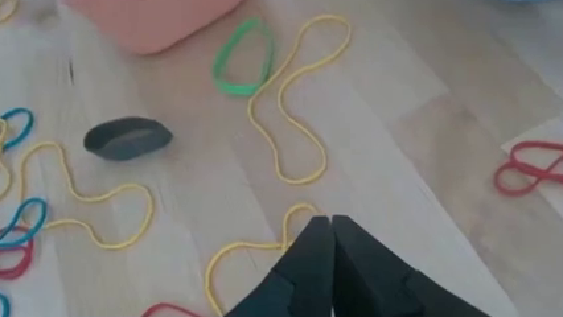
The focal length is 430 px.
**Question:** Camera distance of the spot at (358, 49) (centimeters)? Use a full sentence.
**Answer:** From the lens, the spot at (358, 49) is about 30.6 cm away.

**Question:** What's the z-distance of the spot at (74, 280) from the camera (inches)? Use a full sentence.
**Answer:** The camera is separated from the spot at (74, 280) by 11.0 in.

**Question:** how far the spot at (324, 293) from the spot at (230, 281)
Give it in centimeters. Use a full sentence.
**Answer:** The vector from the spot at (324, 293) to the spot at (230, 281) has a length of 19.5 cm.

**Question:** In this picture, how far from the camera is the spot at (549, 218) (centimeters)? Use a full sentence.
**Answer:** Looking through the camera, the spot at (549, 218) is about 22.4 cm away.

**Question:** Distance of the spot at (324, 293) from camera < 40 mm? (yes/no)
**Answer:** no

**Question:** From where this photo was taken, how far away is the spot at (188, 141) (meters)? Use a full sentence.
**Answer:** The spot at (188, 141) has a depth from the camera of 0.307 m.

